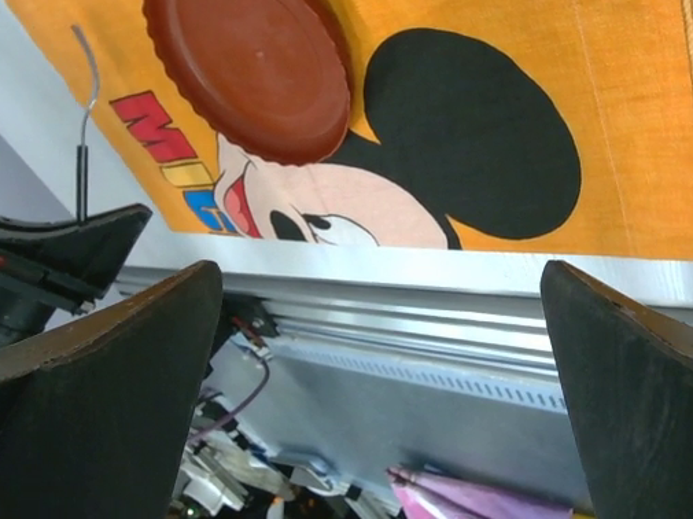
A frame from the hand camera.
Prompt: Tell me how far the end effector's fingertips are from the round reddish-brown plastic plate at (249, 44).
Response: Distance is 11.2 inches.

